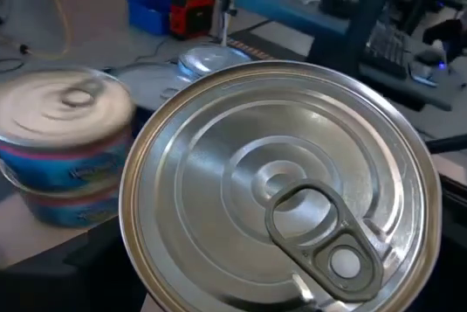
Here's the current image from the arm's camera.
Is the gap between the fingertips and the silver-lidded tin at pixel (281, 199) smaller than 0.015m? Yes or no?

no

